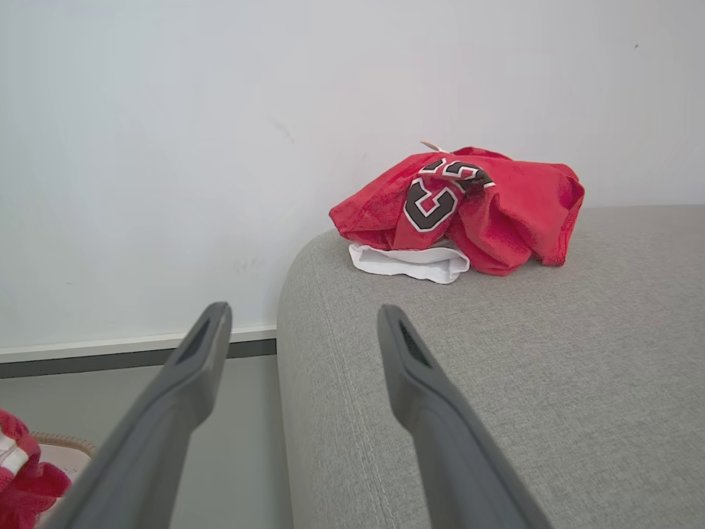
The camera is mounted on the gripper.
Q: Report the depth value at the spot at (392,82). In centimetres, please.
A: Roughly 54.0 cm.
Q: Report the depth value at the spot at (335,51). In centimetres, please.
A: Roughly 50.3 cm.
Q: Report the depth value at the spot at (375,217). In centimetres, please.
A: Roughly 34.5 cm.
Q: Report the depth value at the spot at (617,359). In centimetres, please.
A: Roughly 25.6 cm.
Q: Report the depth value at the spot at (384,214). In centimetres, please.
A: Roughly 34.3 cm.
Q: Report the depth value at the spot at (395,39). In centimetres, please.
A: Roughly 51.4 cm.
